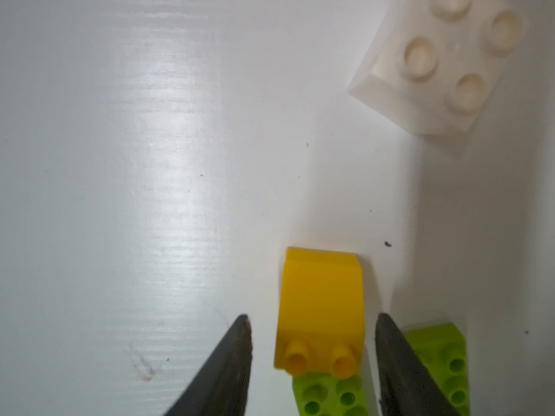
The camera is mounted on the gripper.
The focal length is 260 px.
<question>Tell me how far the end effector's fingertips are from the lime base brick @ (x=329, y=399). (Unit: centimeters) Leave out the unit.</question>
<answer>4.1</answer>
